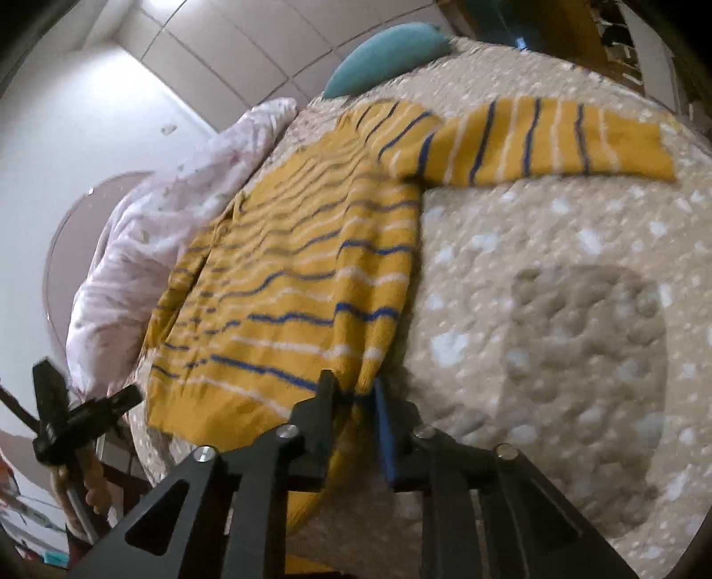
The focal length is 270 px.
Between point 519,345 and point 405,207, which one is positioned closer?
point 519,345

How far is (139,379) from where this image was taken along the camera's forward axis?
1.348 ft

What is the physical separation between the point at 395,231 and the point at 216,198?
2.401 feet

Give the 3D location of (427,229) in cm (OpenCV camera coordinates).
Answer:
(4.8, -4.9, 16.5)

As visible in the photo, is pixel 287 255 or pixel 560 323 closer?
pixel 560 323

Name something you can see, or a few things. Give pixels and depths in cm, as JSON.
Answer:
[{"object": "quilted bed", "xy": [556, 289], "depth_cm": 9.8}]

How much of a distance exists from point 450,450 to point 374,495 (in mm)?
60

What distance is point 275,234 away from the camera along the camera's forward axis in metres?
0.28

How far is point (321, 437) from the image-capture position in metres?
0.08

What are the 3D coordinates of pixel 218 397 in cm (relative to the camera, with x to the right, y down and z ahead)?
(-10.5, 7.2, 19.0)

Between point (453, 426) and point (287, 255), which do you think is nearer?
point (453, 426)

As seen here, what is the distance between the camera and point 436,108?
0.27 meters

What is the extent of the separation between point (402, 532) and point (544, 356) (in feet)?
0.31

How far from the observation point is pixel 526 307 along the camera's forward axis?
0.342ft

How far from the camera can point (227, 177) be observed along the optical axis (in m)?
0.73

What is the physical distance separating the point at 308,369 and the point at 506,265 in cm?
12.0

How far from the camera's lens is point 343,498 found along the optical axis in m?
0.11

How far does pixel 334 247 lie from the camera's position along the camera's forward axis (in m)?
0.20
